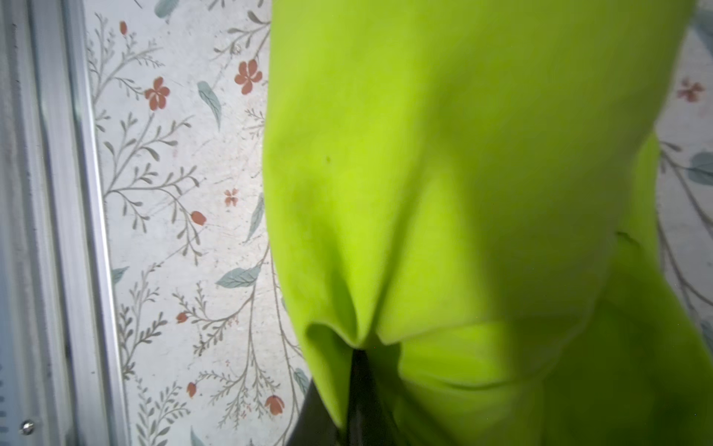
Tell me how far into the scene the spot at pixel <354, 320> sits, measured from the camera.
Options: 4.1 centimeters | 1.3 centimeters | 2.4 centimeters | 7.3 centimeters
7.3 centimeters
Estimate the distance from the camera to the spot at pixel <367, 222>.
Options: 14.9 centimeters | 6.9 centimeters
6.9 centimeters
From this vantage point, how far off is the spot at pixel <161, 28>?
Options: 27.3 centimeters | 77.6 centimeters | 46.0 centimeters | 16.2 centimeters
16.2 centimeters
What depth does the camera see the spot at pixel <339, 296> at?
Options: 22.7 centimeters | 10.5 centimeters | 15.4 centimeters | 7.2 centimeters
7.2 centimeters
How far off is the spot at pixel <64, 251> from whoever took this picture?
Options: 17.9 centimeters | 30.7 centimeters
17.9 centimeters
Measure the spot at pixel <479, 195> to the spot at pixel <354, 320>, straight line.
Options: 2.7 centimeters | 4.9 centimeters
4.9 centimeters
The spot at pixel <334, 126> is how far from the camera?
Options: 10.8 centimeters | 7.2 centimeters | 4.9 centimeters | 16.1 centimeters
7.2 centimeters
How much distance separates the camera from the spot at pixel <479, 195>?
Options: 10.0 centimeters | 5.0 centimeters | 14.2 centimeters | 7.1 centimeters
7.1 centimeters
